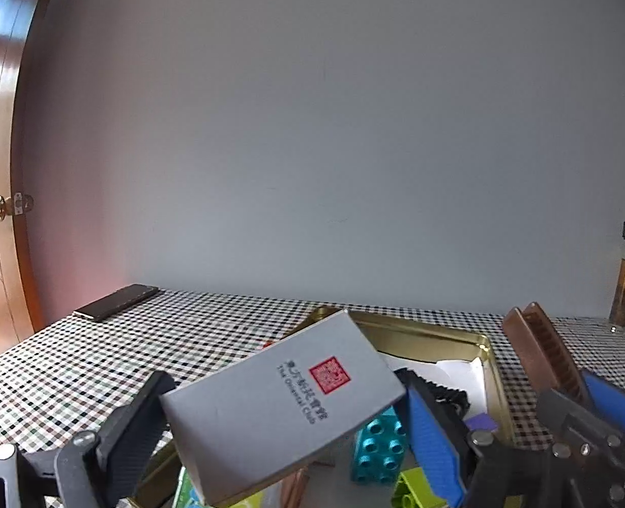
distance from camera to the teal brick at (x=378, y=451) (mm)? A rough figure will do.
about 152 mm
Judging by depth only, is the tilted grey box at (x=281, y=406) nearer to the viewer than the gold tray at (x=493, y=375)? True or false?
true
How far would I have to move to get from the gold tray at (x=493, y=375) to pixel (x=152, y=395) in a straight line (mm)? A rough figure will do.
about 258 mm
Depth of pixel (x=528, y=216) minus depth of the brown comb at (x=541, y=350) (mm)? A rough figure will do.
about 329 mm
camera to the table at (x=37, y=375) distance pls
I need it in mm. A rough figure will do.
about 225 mm
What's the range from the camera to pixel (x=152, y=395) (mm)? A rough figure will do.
about 89 mm
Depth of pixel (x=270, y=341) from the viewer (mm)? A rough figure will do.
about 364 mm
